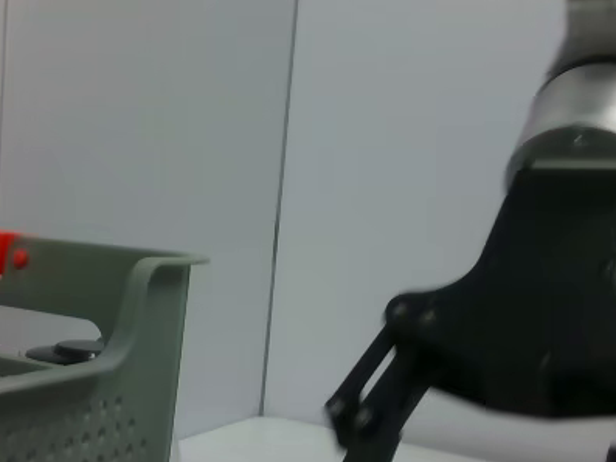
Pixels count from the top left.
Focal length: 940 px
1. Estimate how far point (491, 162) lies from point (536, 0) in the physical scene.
I'd say 14 centimetres.
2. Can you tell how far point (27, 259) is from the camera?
Close to 46 centimetres.
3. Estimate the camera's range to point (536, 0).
It's roughly 84 centimetres from the lens.
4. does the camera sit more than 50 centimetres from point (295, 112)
yep
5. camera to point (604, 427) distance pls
83 centimetres, roughly.
